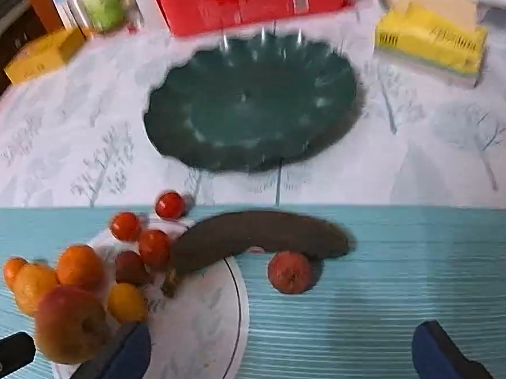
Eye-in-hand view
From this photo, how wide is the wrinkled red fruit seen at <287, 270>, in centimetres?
~3.2 centimetres
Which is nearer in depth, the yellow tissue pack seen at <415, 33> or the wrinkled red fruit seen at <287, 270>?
the wrinkled red fruit
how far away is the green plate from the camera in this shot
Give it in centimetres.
~37.8 centimetres
